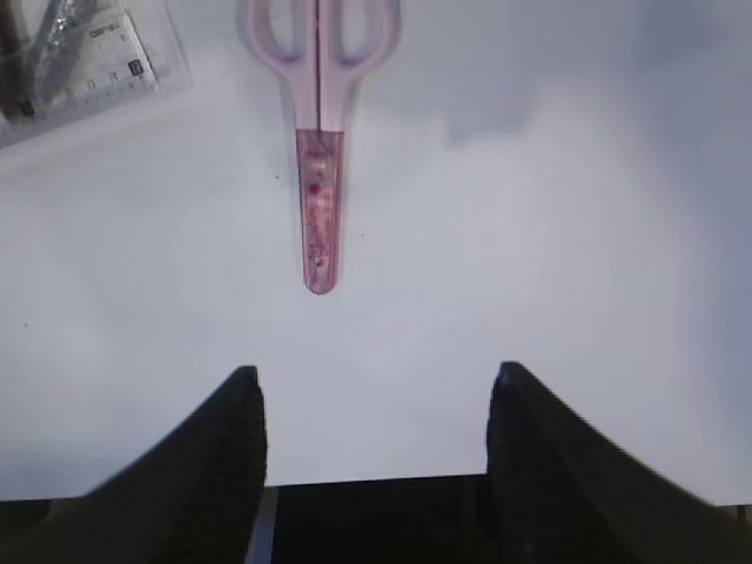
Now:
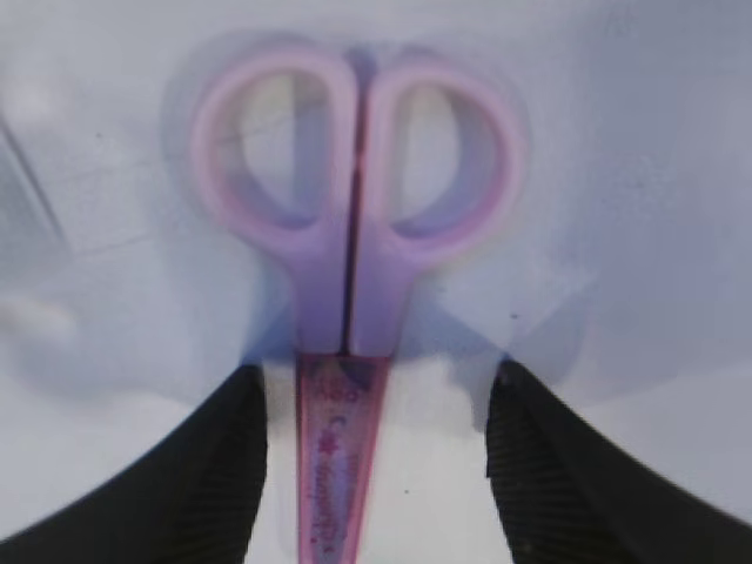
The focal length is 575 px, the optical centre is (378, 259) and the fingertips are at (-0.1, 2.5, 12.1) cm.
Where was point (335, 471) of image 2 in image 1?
[319, 207]
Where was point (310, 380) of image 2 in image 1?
[303, 146]
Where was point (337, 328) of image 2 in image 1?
[314, 114]
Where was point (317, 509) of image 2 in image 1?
[311, 233]
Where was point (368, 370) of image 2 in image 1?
[331, 140]
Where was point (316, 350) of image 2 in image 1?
[304, 127]
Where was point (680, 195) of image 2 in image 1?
out of view
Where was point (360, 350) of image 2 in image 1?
[325, 127]
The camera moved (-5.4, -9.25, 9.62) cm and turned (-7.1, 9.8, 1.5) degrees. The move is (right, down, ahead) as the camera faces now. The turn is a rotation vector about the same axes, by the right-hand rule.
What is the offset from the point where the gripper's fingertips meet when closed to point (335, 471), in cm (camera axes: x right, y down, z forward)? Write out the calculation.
Same point in image 1: (319, 207)
Lens distortion: small
With the camera's turn undone = (319, 207) rotated by (7.1, -9.8, -1.5) degrees = (212, 134)
Shift in y = 134 - 471 = -337 px
Pixels from centre = 134 - 259 = -125 px
Depth = (focal length · move down - pixels from centre · move ahead) / shift = (575 · (-9.25) - (-125) · 9.62) / (-337) = (-5318.75 - (-1202.5)) / (-337) = -4116.25 / (-337) = 12.2 cm
Right of the camera = (x - centre x) · depth / focal length = (335 - 378) · 12.2 / 575 = -0.9 cm
Down from the camera = (y - centre y) · depth / focal length = (471 - 259) · 12.2 / 575 = 4.5 cm
Offset = (right, down, depth) - fingertips = (-0.9, 4.5, 12.2) - (-0.1, 2.5, 12.1) = (-0.8, 2.0, 0.1) cm
Between the fingers? maybe
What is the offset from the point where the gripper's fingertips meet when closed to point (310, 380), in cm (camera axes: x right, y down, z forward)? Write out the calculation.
Same point in image 1: (303, 146)
Lens distortion: small
With the camera's turn undone = (303, 146) rotated by (7.1, -9.8, -1.5) degrees = (191, 67)
Shift in y = 67 - 380 = -313 px
Pixels from centre = 67 - 259 = -192 px
Depth = (focal length · move down - pixels from centre · move ahead) / shift = (575 · (-9.25) - (-192) · 9.62) / (-313) = (-5318.75 - (-1847.04)) / (-313) = -3471.71 / (-313) = 11.1 cm
Right of the camera = (x - centre x) · depth / focal length = (310 - 378) · 11.1 / 575 = -1.3 cm
Down from the camera = (y - centre y) · depth / focal length = (380 - 259) · 11.1 / 575 = 2.3 cm
Offset = (right, down, depth) - fingertips = (-1.3, 2.3, 11.1) - (-0.1, 2.5, 12.1) = (-1.2, -0.2, -1.0) cm
Between the fingers? yes
